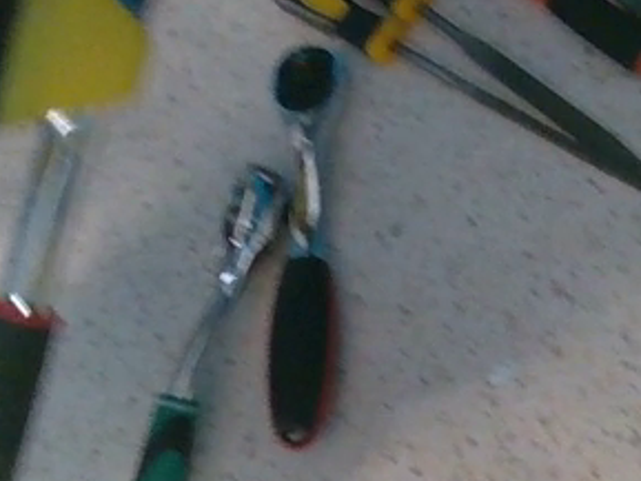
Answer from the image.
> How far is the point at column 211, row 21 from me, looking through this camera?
It's 37.6 cm away.
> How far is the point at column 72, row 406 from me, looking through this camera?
It's 34.1 cm away.
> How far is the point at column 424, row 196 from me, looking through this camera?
It's 30.6 cm away.
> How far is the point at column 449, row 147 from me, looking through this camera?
It's 30.9 cm away.
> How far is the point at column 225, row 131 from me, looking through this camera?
It's 35.4 cm away.
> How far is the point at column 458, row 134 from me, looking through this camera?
It's 30.9 cm away.
